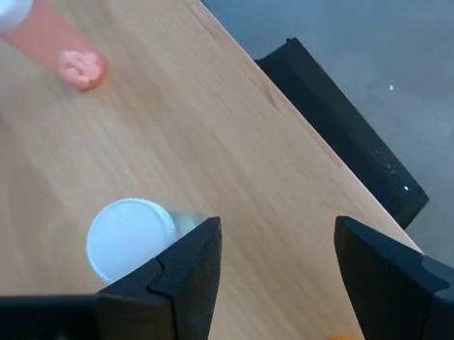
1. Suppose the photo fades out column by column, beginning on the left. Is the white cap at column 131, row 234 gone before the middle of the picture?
yes
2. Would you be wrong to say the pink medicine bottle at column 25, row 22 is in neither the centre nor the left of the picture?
yes
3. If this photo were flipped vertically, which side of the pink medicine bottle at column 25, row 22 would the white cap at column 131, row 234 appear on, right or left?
right
